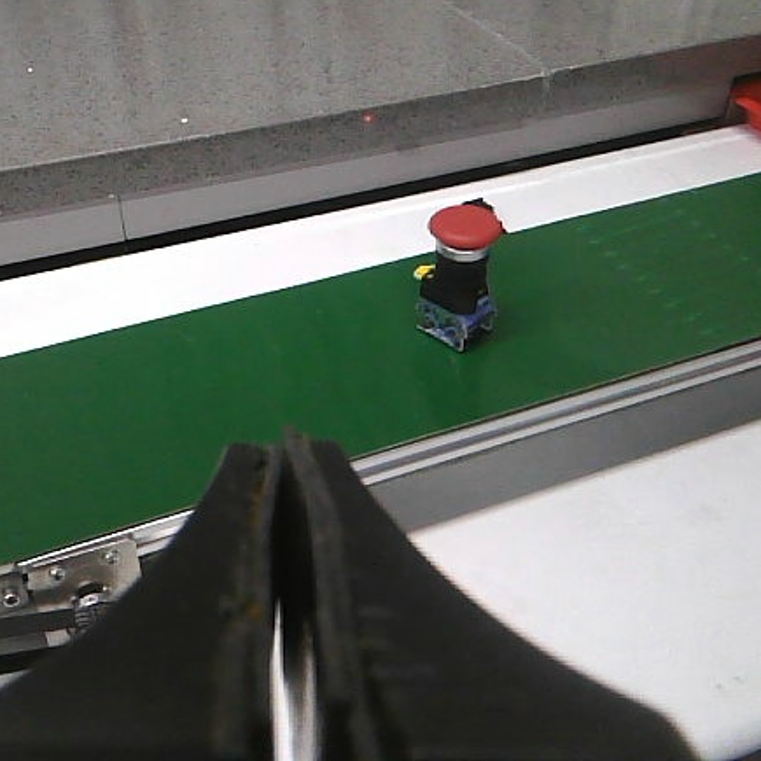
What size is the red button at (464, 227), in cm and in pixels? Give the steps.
Physical size ≈ 3.8 cm
Edge pixels: (429, 227), (502, 227)
Apparent size = 502 - 429 = 73 px
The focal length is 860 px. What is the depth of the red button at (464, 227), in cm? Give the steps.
Distance = focal length * physical size / apparent size = 860 * 3.8 / 73 = 44.8 cm
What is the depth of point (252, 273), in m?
0.69
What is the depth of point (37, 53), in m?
0.82
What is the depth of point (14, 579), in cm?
38.6
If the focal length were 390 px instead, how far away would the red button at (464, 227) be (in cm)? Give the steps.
Distance = focal length * physical size / apparent size = 390 * 3.8 / 73 = 20.3 cm
